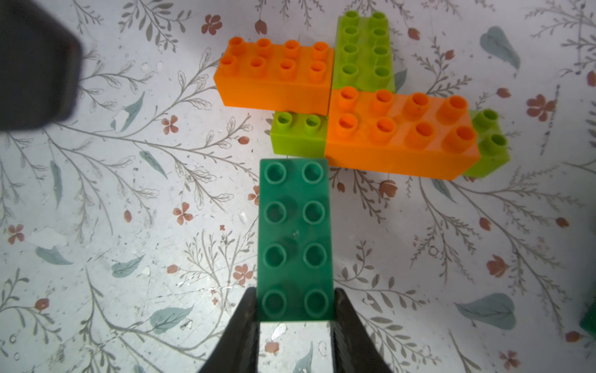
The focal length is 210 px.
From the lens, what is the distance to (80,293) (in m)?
0.150

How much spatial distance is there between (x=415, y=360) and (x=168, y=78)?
24.9 cm

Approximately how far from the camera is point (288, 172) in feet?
0.310

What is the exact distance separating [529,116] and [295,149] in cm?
15.7

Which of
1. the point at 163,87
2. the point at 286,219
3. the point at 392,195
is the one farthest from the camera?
the point at 163,87

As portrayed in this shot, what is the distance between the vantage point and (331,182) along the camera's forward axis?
0.143 meters

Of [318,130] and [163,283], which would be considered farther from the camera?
[163,283]

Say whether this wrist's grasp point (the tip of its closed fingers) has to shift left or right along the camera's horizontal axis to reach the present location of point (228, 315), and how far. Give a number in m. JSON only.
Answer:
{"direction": "left", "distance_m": 0.046}

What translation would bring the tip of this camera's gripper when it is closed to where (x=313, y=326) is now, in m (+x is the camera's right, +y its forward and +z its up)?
(0.011, 0.040, -0.036)

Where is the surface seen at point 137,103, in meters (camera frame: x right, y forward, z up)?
(-0.122, 0.161, 0.056)

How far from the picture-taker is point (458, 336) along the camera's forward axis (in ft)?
0.418

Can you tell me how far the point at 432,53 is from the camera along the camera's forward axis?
146 mm

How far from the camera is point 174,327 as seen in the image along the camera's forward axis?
0.142 meters

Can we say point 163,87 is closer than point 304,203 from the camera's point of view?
No

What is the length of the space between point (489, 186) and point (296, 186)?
13.2 cm

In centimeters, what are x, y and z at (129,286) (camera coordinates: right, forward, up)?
(-11.7, 14.7, -6.9)

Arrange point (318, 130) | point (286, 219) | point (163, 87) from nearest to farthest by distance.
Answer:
1. point (286, 219)
2. point (318, 130)
3. point (163, 87)

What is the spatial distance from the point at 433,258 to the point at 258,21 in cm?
19.9

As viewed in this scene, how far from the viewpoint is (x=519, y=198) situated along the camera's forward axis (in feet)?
0.433

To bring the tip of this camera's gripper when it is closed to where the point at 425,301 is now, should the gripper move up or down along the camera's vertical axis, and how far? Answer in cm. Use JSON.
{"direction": "down", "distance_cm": 1.9}

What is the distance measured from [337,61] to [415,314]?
0.149 m

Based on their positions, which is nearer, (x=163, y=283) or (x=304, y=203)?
(x=304, y=203)

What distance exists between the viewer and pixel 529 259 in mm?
128

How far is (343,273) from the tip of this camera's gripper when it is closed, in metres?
0.052

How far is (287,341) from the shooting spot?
0.135 metres

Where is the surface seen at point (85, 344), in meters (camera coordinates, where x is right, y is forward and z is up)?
(-0.148, 0.146, -0.106)

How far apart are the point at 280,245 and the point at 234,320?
0.029 meters
